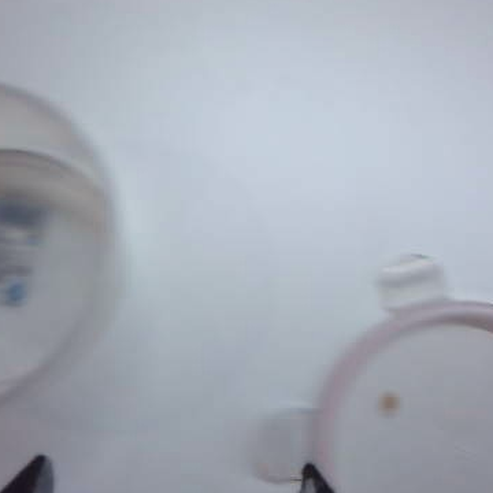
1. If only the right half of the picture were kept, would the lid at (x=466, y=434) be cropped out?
no
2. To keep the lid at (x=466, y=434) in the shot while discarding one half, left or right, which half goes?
left
